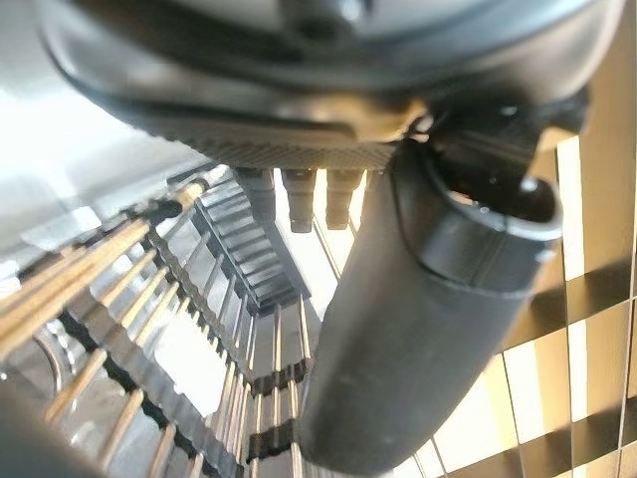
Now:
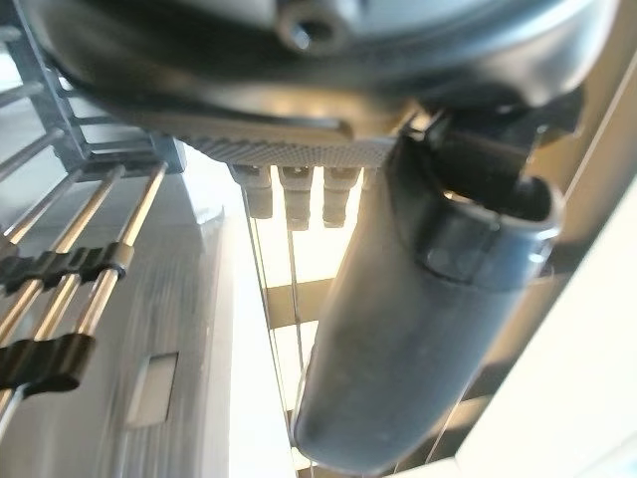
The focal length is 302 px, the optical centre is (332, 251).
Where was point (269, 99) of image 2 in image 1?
moved
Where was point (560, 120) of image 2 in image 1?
on the gripper
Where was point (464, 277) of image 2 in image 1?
on the gripper
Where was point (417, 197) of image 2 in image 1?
on the gripper
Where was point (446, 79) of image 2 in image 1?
on the gripper
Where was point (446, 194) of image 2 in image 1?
on the gripper
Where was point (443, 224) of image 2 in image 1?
on the gripper
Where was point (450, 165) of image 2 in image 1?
on the gripper
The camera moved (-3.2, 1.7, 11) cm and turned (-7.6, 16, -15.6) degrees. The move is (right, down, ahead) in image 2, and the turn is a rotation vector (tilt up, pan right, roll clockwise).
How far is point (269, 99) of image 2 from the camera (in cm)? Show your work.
Match in image 1: it moved, so can't triangulate
Estimated depth ≈ 5.2 cm
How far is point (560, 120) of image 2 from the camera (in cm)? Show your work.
Match in image 1: it moves with the camera, so can't triangulate
Estimated depth ≈ 5.3 cm
